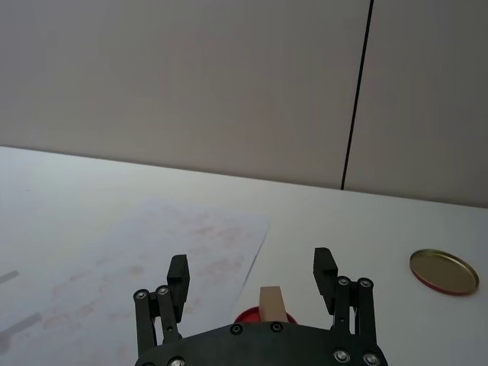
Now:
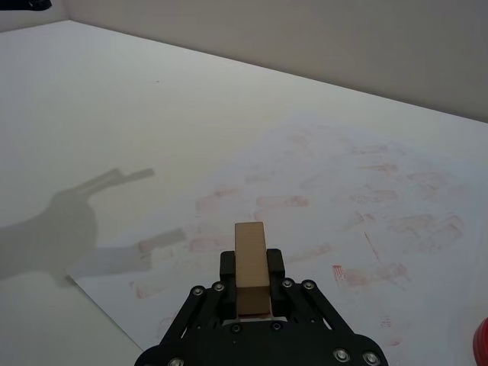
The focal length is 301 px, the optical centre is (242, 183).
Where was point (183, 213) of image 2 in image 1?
[42, 300]
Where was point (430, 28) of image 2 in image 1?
[228, 128]
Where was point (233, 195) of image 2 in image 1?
[86, 276]
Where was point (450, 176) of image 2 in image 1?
[245, 227]
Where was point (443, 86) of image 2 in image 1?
[250, 162]
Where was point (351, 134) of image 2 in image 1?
[184, 209]
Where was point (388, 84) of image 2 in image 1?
[217, 164]
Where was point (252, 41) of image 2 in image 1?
[115, 145]
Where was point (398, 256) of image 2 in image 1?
[198, 292]
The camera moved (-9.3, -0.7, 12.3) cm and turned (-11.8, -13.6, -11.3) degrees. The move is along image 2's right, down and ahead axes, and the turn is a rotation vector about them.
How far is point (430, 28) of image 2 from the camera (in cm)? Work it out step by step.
In image 1: (228, 128)
Lens distortion: small
Corrected for the turn = (228, 128) rotated by (11.8, 13.6, 11.3) degrees = (320, 64)
Parallax in x = 320 - 430 = -110 px
Pixels from centre = 320 - 242 = 78 px
Depth = (focal length × move right - pixels from centre × move ahead) / parallax = (301 × (-9.3) - 78 × 12.3) / (-110) = (-2799.3 - 959.4) / (-110) = -3758.7 / (-110) = 34.2 cm
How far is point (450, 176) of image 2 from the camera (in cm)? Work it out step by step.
In image 1: (245, 227)
Lens distortion: small
Corrected for the turn = (245, 227) rotated by (11.8, 13.6, 11.3) degrees = (315, 172)
Parallax in x = 315 - 450 = -135 px
Pixels from centre = 315 - 242 = 73 px
Depth = (focal length × move right - pixels from centre × move ahead) / parallax = (301 × (-9.3) - 73 × 12.3) / (-135) = (-2799.3 - 897.9) / (-135) = -3697.2 / (-135) = 27.4 cm
